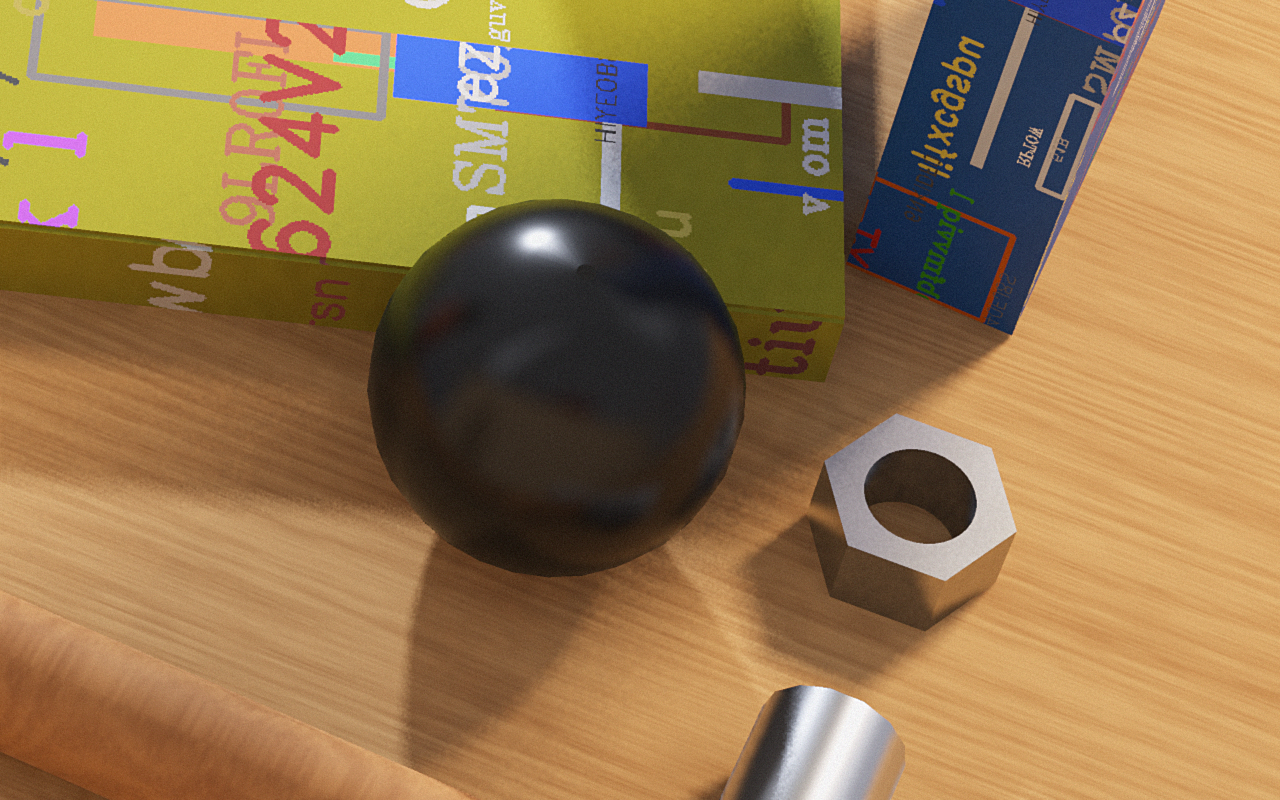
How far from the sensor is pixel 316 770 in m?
0.73

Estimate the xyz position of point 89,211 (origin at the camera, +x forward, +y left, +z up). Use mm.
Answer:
(794, 100, 34)

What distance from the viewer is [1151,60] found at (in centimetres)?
88.7

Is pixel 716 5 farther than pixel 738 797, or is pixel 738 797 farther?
pixel 716 5

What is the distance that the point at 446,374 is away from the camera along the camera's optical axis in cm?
74.3

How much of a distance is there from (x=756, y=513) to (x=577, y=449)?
7.3 cm

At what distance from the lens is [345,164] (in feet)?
2.66

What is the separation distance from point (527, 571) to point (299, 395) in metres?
0.06

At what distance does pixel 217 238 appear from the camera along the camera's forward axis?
79.5 cm

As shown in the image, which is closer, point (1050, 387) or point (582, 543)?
point (582, 543)

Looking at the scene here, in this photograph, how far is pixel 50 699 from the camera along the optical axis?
728 mm

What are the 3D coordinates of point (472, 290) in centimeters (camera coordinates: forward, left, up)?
(74.5, 2.9, 1.9)

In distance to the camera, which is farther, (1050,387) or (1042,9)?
(1050,387)

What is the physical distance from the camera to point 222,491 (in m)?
0.79

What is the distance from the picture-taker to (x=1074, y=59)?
0.78 m

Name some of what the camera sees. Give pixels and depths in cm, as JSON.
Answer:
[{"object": "nut", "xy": [928, 484], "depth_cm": 80.4}]

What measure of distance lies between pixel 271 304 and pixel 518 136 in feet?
0.19

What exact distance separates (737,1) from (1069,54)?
96mm
